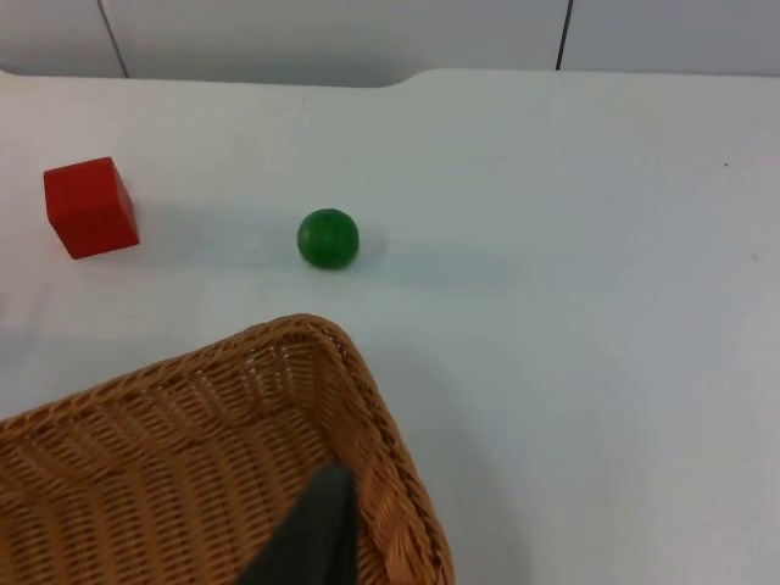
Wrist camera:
Input: In the real world, how wide is the green ball at (329,238) (cm)? Answer in JSON.
Output: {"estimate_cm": 4.4}
Input: The red cube at (90,206) is how far from the green ball at (329,238) (cm)? Answer in JSON.
Output: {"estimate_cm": 16.8}
